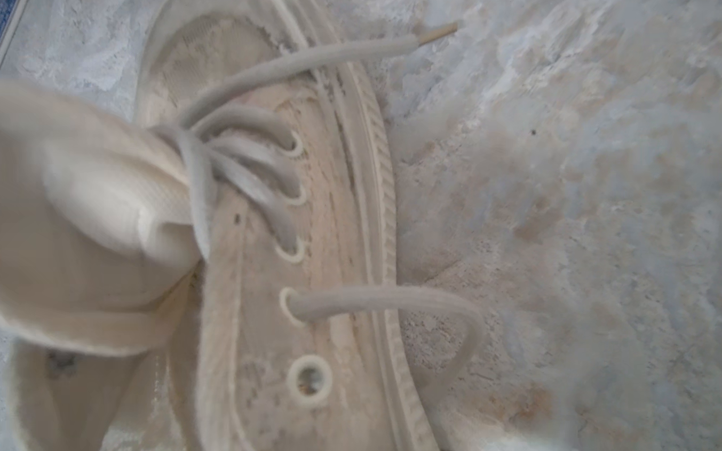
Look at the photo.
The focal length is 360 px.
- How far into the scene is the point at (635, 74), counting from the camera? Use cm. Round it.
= 13
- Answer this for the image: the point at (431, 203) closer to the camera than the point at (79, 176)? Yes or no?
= No.
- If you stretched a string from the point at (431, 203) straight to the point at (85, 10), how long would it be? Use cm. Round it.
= 25
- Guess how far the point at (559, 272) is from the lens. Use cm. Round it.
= 13
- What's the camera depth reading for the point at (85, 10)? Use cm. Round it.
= 25
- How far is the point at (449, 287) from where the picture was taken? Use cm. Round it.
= 14
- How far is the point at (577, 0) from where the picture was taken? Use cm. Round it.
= 14
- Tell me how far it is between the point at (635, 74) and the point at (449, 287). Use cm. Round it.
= 10
